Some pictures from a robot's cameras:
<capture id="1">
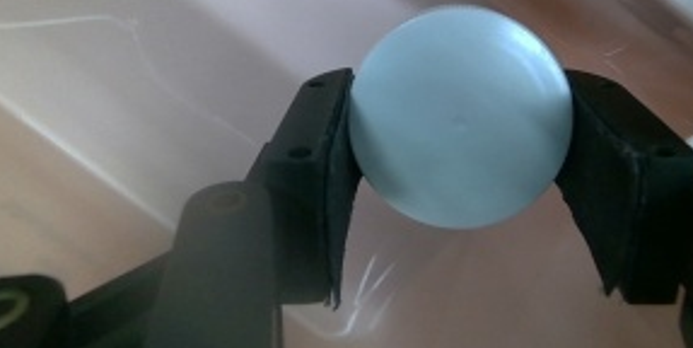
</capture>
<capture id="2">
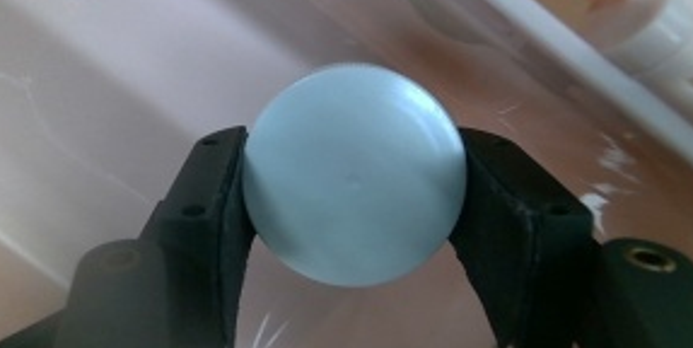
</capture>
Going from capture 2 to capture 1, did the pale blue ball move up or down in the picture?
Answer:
up
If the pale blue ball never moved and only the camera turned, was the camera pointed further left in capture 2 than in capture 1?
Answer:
no
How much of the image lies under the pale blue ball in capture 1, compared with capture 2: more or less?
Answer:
more
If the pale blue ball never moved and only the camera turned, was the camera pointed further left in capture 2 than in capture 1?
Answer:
no
